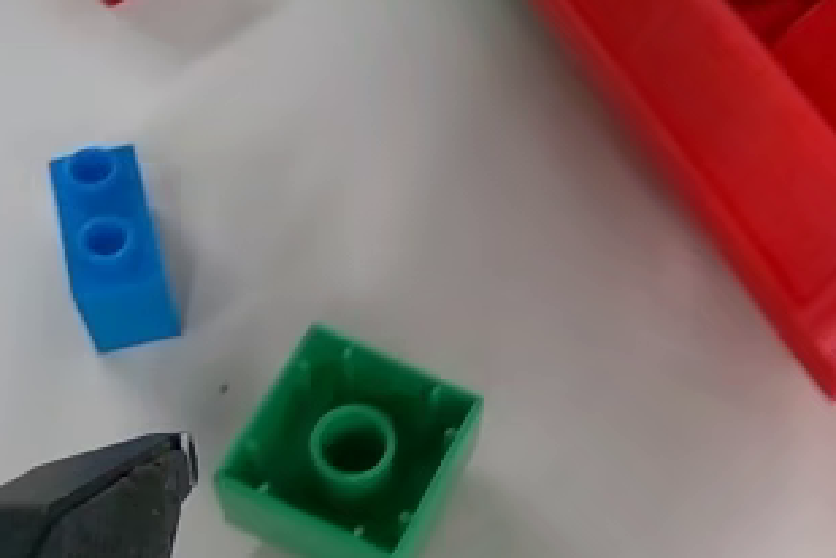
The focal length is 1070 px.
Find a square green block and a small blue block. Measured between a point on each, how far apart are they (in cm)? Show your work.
Square green block: at (344, 467), depth ≈ 17.4 cm
Small blue block: at (114, 264), depth ≈ 17.6 cm
Offset in the image plane ≈ 5.1 cm
Depth offset = 17.6 - 17.4 = 0.2 cm
Straight-line distance = √(offset in the image plane² + depth offset²) = √(5.1² + 0.2²) = 5.1 cm
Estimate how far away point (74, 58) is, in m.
0.23
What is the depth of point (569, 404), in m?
0.20
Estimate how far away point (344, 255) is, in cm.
20.8
